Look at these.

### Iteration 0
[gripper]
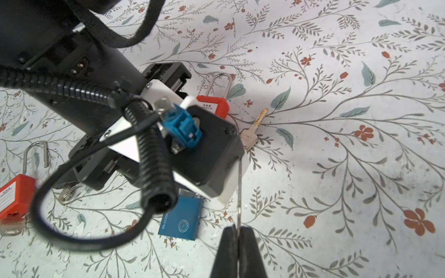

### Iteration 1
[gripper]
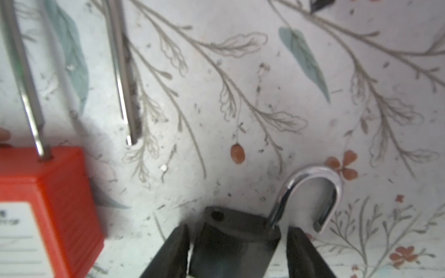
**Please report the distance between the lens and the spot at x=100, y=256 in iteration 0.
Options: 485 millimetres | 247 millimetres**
247 millimetres

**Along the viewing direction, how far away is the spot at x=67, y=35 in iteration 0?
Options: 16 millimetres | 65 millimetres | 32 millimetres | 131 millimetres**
131 millimetres

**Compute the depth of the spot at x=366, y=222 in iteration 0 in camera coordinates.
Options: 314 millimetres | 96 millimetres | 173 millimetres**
173 millimetres

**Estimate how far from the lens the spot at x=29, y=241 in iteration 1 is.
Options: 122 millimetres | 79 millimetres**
79 millimetres

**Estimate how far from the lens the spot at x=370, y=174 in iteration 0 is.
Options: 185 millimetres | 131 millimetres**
185 millimetres

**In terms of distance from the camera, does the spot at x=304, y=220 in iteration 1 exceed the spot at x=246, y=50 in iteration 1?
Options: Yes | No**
Yes

